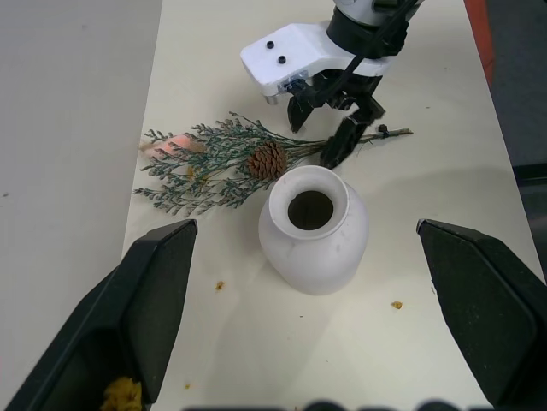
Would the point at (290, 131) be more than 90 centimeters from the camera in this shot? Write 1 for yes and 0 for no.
0
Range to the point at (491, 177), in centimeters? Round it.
31 centimeters.
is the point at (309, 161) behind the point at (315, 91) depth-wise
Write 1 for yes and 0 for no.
1
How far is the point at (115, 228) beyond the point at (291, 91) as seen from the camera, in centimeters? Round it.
12 centimeters.
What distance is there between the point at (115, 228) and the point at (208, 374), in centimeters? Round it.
18 centimeters.
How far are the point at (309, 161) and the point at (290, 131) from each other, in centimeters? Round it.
4 centimeters.
